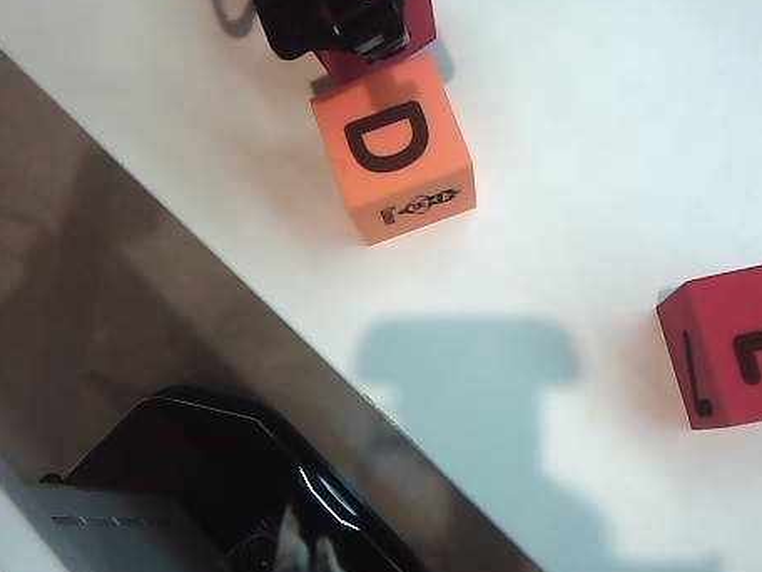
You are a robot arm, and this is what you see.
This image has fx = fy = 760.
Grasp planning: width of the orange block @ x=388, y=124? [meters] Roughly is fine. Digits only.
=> 0.05
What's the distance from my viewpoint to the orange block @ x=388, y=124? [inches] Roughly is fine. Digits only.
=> 11
